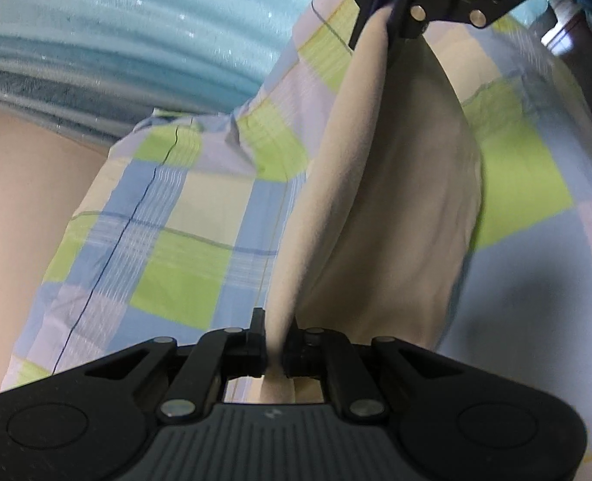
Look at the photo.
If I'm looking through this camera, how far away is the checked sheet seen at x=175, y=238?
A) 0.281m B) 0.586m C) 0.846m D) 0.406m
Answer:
B
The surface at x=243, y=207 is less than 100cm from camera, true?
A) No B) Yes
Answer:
B
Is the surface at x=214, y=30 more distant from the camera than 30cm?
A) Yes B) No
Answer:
A
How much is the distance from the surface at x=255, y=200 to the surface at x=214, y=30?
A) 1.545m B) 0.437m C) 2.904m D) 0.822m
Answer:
B
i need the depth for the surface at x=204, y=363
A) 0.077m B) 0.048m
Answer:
A
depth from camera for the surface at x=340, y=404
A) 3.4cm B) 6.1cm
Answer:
B
